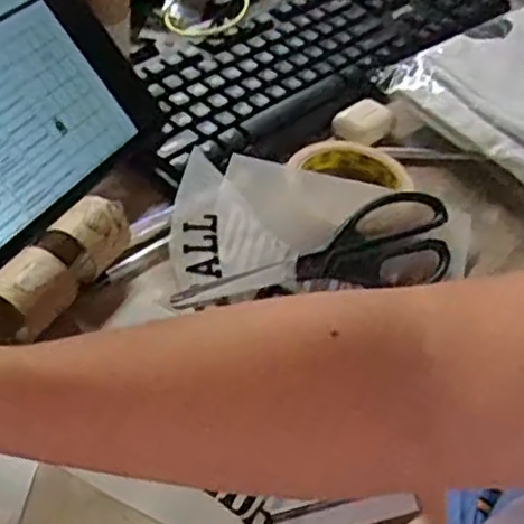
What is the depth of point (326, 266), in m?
0.51
